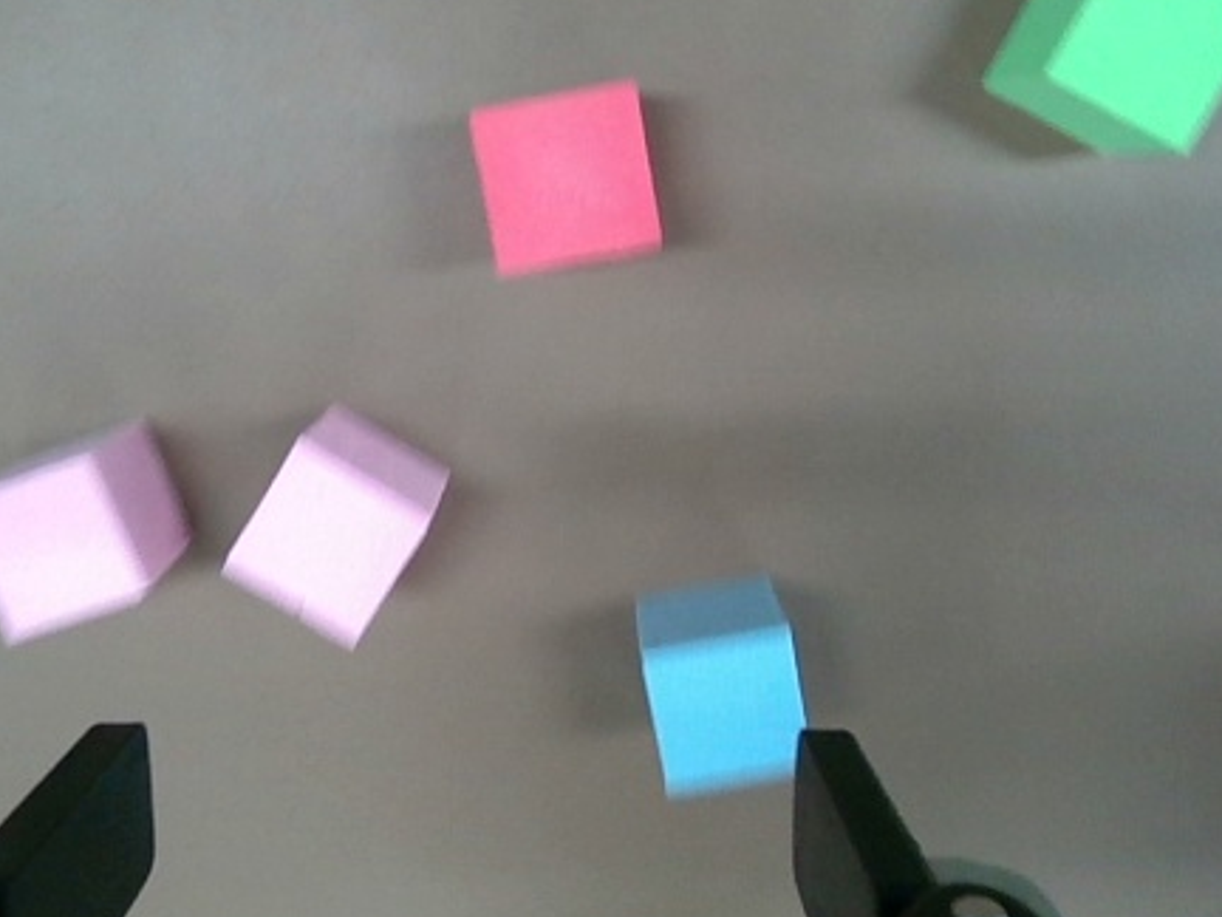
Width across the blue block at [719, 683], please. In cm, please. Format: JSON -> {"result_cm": 6.1}
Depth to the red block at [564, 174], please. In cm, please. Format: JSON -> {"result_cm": 40.1}
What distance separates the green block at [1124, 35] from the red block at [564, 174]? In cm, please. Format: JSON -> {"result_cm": 20.4}
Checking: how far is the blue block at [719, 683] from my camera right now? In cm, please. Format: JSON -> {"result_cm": 43.8}
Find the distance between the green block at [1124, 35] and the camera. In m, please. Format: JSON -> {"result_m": 0.385}
